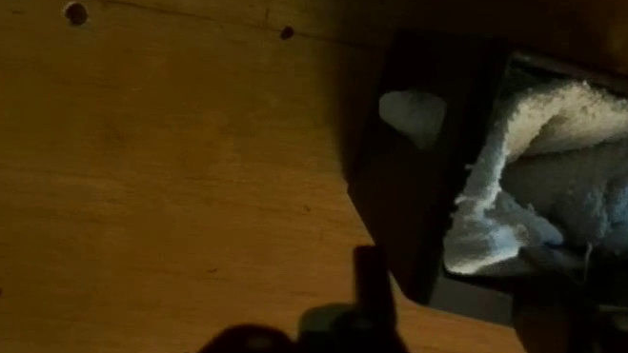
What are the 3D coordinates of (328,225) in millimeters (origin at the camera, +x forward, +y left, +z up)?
(338, -7, -24)

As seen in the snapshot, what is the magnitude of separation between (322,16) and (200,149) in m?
0.082

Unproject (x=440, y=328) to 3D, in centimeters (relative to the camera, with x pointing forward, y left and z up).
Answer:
(35.6, -6.5, -7.9)

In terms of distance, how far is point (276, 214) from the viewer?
33.4 centimetres

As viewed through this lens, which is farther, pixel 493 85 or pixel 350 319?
pixel 493 85

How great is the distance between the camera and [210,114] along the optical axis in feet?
1.049

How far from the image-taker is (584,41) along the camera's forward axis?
32.7 cm

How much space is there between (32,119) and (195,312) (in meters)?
0.117

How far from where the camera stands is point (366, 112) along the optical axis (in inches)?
12.83

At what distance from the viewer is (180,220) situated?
1.083ft

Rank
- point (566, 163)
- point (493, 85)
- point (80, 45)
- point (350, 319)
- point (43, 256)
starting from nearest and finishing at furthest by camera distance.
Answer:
point (350, 319), point (493, 85), point (566, 163), point (80, 45), point (43, 256)

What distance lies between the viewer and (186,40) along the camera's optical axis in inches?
12.25

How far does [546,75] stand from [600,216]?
0.210 ft

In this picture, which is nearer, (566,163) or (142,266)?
(566,163)

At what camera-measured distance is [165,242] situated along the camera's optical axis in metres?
0.332

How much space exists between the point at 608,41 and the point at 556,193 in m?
0.119

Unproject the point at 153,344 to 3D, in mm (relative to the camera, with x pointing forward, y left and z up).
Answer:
(344, 79, -83)

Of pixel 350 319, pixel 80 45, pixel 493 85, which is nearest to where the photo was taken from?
pixel 350 319

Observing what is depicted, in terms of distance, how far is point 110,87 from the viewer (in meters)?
0.313

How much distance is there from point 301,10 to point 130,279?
150 millimetres

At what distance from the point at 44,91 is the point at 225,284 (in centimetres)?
12.1

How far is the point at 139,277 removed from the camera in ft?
1.099

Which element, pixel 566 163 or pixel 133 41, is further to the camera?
pixel 133 41
